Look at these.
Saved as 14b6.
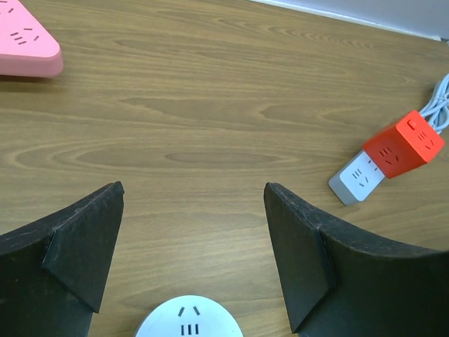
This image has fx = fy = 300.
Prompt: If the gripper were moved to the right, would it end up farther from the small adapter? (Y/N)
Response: N

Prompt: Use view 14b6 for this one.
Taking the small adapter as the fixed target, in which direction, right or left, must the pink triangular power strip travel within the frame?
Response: Right

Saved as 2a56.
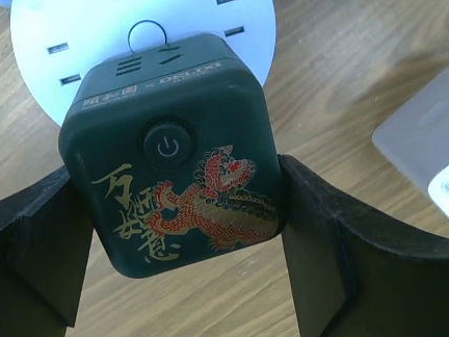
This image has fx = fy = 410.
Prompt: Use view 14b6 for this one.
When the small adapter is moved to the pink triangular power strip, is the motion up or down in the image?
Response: Up

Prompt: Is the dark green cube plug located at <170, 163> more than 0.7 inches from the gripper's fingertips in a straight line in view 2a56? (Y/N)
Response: Y

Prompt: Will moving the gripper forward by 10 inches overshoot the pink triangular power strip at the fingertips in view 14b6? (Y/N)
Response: Y

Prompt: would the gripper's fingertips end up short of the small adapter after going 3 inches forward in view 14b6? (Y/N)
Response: Y

